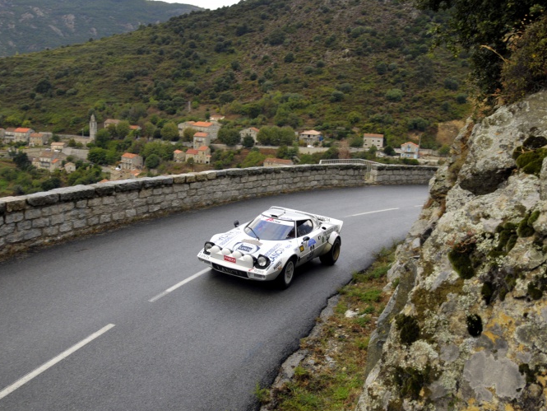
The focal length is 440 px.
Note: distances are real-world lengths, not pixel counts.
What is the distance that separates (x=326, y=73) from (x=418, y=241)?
2744 inches

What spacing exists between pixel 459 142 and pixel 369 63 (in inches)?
2706

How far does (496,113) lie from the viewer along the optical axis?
521cm

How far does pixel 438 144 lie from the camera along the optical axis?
47499 mm

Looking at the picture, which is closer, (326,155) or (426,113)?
(326,155)

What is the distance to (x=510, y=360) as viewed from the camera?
2506 mm

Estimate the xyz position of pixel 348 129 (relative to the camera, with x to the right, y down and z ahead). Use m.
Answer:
(9.28, -9.38, 54.12)

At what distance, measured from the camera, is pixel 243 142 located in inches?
2238

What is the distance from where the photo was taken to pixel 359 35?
78413 mm

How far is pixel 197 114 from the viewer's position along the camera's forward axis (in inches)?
2953

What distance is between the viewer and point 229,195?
14.7m

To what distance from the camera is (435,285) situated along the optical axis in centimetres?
320

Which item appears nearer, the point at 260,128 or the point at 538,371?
the point at 538,371

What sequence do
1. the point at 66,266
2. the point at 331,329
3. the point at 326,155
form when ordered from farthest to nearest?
the point at 326,155 → the point at 66,266 → the point at 331,329

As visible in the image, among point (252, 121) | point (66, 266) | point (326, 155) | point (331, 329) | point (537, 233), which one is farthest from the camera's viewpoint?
point (252, 121)

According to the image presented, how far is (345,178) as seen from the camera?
20859mm

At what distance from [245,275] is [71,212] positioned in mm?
4416

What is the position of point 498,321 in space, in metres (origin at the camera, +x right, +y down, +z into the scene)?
(1.38, 0.71, 2.67)

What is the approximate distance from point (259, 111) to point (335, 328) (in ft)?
211

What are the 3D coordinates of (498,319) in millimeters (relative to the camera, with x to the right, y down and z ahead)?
(1386, 703, 2674)

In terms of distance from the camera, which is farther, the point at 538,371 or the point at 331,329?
the point at 331,329

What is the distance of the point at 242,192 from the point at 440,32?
8448mm

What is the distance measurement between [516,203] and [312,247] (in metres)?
5.62
